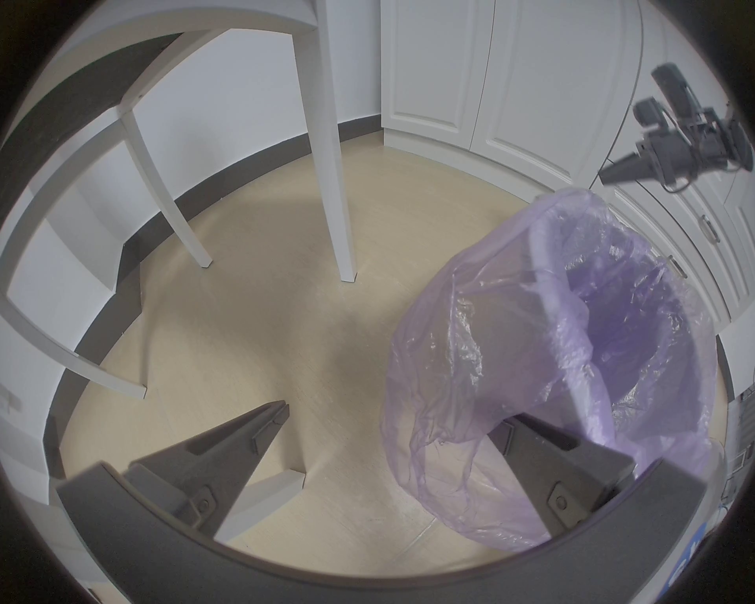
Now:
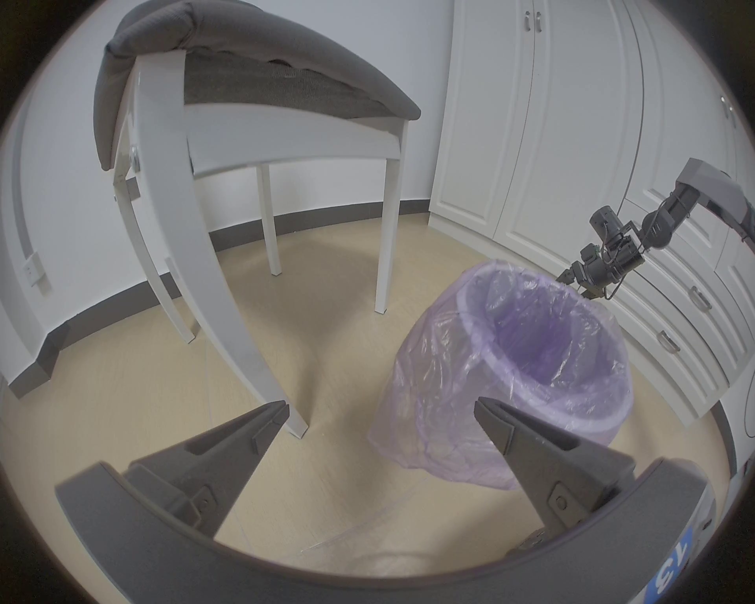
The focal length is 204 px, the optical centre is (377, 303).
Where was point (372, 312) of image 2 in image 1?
[339, 282]
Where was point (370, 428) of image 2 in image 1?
[379, 455]
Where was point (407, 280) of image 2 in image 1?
[376, 223]
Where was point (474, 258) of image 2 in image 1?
[451, 177]
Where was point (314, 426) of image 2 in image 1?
[311, 471]
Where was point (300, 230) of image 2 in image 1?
[227, 194]
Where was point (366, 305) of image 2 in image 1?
[328, 274]
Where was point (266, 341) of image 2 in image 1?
[218, 369]
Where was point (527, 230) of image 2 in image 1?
[513, 136]
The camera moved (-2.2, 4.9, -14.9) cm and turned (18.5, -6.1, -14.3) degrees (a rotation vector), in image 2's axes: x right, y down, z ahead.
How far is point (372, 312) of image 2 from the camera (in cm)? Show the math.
Match in image 1: (339, 282)
Lens distortion: small
Without the rotation = (339, 282) rotated by (-18.5, 6.1, 14.3) degrees = (359, 342)
Shift in y = 342 - 312 = 30 px
Pixels from centre = 342 - 303 = 39 px
Depth = (focal length * move down - pixels from centre * move ahead) / shift = (204 * 4.9 - 39 * (-14.9)) / 30 = (999.6 - (-581.1)) / 30 = 1580.7 / 30 = 52.7 cm
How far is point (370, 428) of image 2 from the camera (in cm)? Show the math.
Match in image 1: (379, 455)
Lens distortion: too large to triangulate
Estimated depth ≈ 30.2 cm
